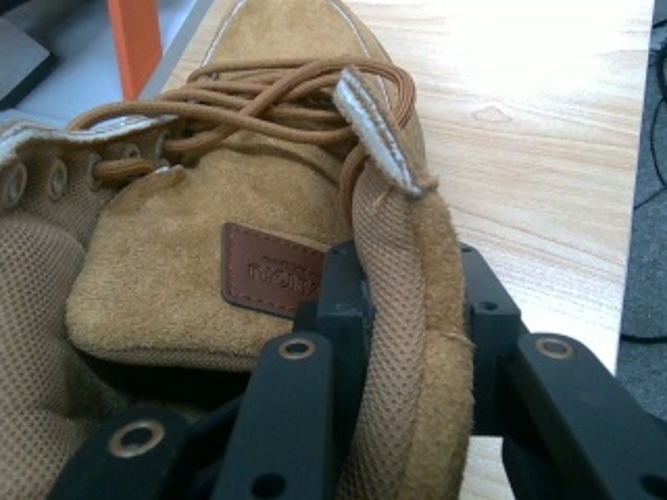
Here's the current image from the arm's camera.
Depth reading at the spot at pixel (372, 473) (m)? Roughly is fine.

around 0.07 meters

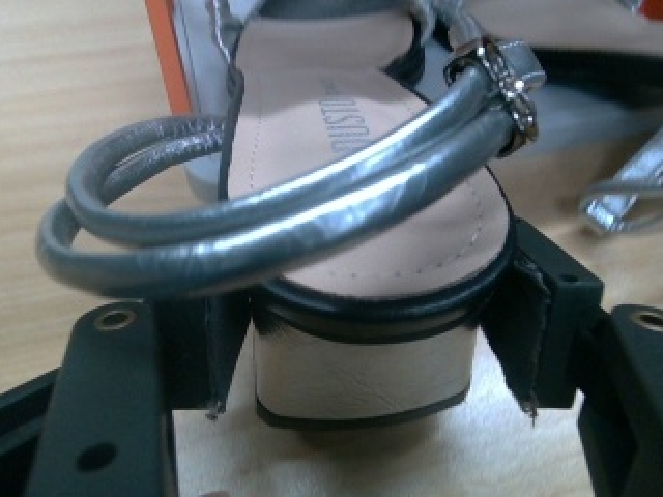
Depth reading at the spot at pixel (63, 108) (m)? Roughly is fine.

around 0.20 meters

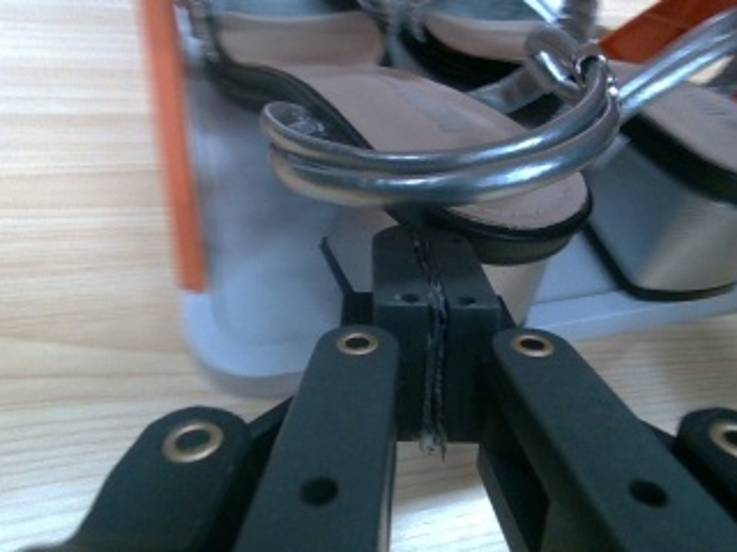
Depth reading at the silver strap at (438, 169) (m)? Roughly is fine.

around 0.09 meters

